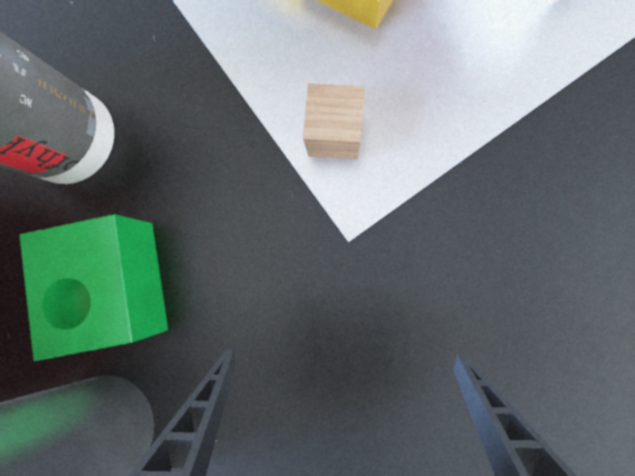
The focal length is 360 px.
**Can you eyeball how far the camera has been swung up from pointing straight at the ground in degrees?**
6

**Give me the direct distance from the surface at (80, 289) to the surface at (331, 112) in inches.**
6.0

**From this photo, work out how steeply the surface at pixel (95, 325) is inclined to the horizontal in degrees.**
0

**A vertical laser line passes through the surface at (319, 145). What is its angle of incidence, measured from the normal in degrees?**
90

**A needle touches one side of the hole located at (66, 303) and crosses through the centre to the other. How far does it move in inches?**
1.0

